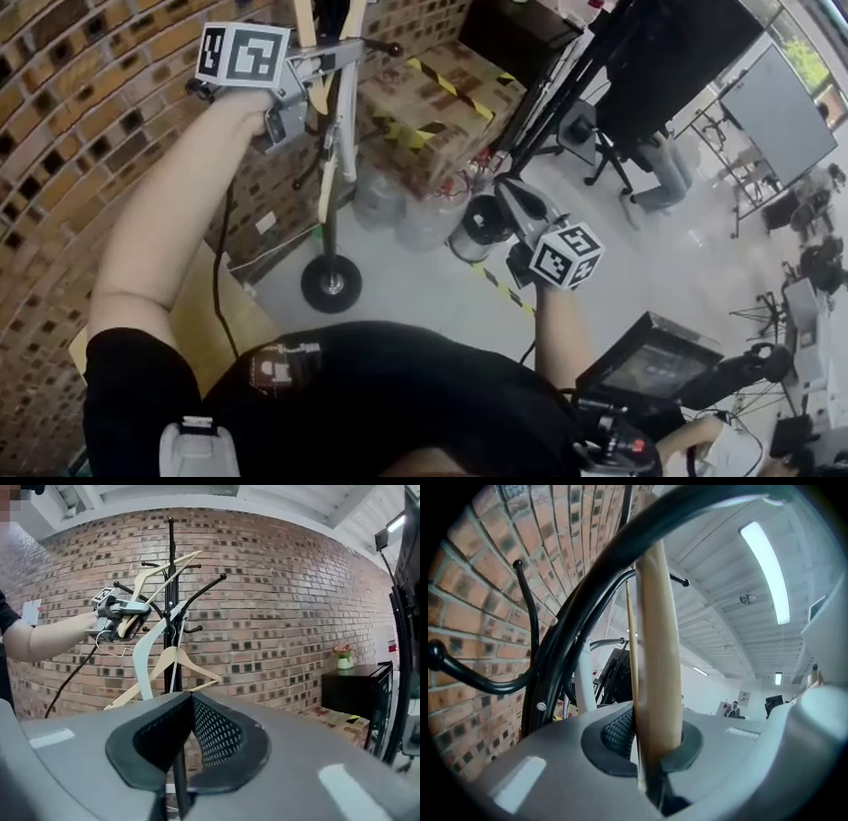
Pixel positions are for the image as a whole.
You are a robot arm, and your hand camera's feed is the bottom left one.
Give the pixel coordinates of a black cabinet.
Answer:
(353,690)

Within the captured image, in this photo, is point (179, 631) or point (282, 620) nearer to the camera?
point (179, 631)

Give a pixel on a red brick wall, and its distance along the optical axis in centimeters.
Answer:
(280,606), 80.5 centimeters

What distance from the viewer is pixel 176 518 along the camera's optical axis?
69.8 cm

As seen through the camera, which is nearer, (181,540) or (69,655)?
(69,655)

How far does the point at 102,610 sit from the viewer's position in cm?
27.8

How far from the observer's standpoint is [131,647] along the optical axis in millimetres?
661

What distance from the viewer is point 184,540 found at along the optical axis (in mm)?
708

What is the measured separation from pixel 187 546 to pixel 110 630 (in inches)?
30.57

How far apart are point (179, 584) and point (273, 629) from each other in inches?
24.56

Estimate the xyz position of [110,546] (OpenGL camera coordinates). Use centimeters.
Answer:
(-71.0, 73.9, -61.7)

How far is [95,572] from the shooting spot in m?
0.61

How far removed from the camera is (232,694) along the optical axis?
2.455 ft

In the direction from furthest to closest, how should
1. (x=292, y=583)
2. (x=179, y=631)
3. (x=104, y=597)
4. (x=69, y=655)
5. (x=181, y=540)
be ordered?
(x=292, y=583)
(x=181, y=540)
(x=69, y=655)
(x=179, y=631)
(x=104, y=597)

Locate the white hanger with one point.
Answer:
(140, 658)

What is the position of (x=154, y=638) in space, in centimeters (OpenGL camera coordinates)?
(-14.9, 3.7, -33.9)

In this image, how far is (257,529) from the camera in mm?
805

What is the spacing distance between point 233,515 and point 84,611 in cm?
136.6

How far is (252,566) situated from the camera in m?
0.78

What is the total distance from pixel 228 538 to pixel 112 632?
3.208 ft
